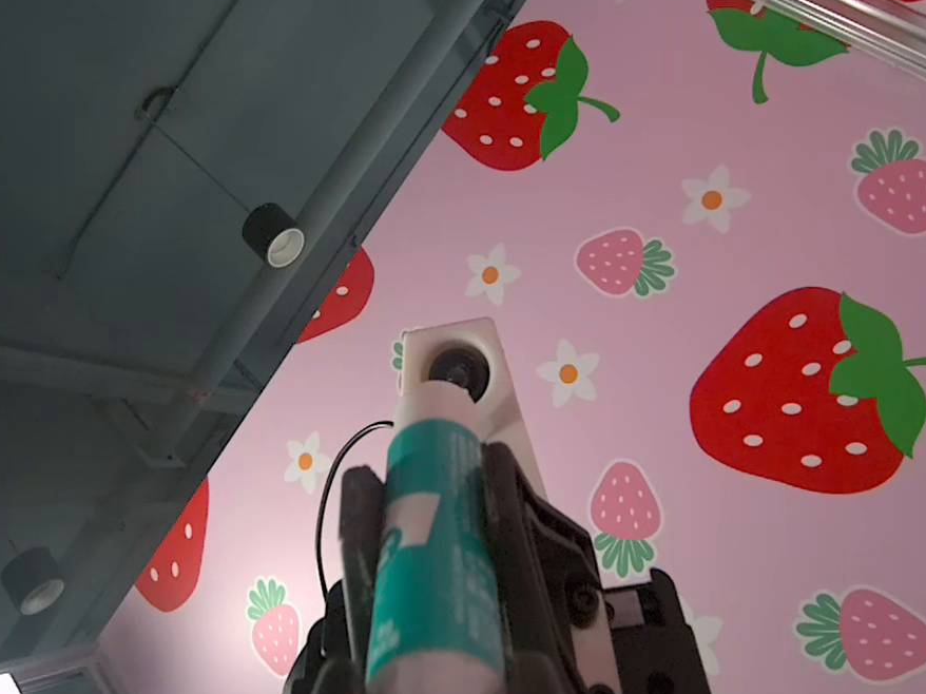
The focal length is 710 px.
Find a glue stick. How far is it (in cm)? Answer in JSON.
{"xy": [436, 635], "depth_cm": 8.7}
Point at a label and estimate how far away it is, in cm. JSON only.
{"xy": [436, 573], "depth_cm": 9.6}
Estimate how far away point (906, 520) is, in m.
0.595
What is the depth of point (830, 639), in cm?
59.8
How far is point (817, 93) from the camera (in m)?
0.692
